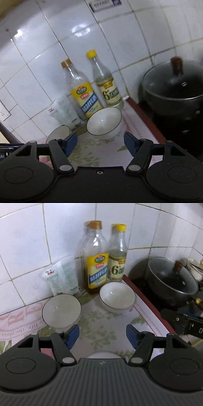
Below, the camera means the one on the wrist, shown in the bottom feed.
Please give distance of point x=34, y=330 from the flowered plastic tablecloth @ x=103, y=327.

It's about 221 millimetres.

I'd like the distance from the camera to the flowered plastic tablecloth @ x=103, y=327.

Maybe 355 millimetres.

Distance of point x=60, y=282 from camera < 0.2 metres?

no

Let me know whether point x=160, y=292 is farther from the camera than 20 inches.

no

